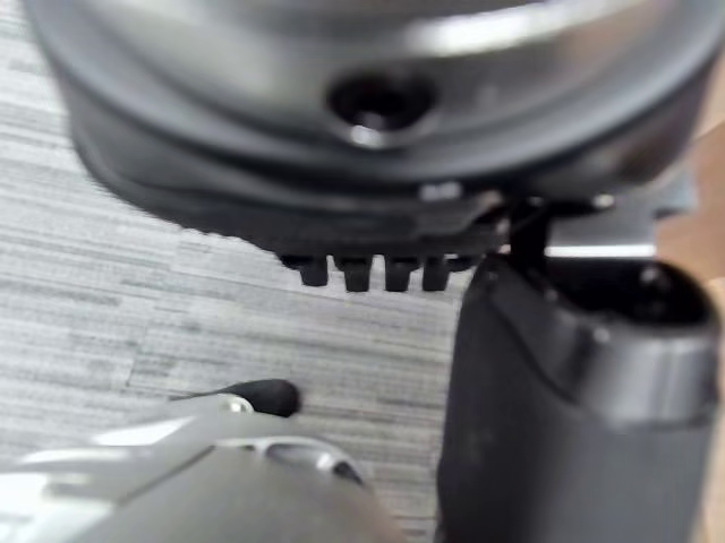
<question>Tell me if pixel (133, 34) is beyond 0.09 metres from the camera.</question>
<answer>No</answer>
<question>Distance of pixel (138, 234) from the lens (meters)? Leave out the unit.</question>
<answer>0.549</answer>
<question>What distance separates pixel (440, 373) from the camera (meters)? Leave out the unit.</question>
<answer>0.594</answer>
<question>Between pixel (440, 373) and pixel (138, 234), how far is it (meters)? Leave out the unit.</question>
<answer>0.553</answer>
